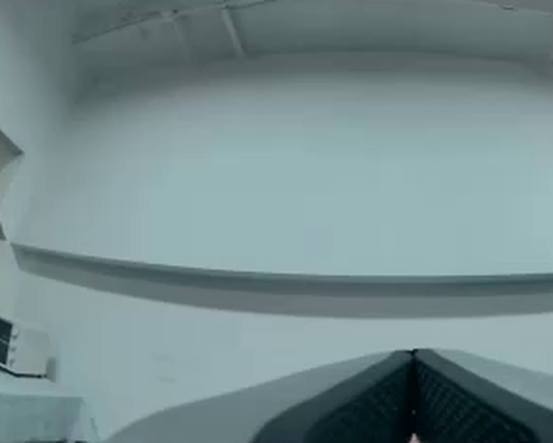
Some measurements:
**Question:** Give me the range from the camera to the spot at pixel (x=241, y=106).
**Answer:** About 184 cm

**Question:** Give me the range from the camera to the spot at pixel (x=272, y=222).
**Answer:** About 137 cm

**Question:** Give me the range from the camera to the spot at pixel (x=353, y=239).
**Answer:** About 120 cm

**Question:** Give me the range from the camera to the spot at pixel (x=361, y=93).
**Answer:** About 161 cm

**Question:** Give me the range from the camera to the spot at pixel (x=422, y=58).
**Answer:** About 163 cm

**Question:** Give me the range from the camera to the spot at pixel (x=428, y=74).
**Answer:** About 155 cm

